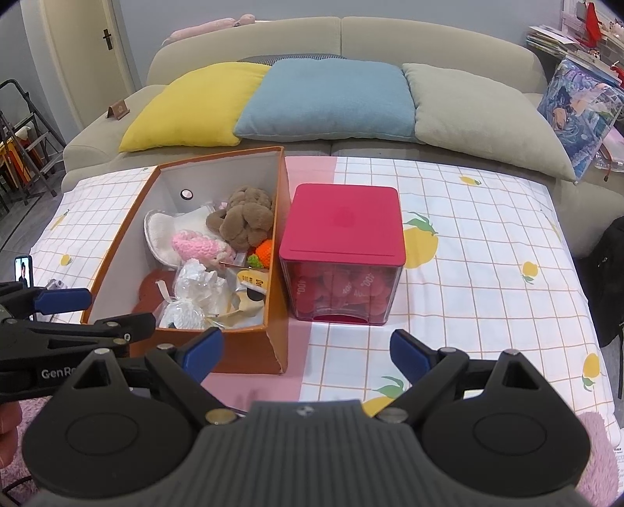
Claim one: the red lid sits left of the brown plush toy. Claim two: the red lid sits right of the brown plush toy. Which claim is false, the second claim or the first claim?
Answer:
The first claim.
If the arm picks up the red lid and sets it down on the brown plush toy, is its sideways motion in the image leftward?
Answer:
Yes.
